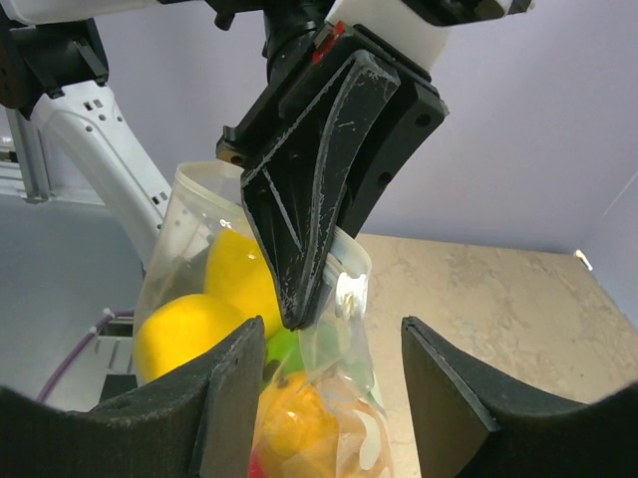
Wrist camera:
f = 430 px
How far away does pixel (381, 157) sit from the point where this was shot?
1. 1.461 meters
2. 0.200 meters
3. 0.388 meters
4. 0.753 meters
2

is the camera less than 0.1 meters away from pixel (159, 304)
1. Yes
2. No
2

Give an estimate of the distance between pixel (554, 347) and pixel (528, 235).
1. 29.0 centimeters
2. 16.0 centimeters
1

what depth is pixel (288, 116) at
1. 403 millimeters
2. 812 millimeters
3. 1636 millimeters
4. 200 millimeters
4

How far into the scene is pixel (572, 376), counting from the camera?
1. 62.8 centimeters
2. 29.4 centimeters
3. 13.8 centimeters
1

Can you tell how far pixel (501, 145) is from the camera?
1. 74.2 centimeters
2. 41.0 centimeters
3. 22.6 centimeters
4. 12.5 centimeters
1

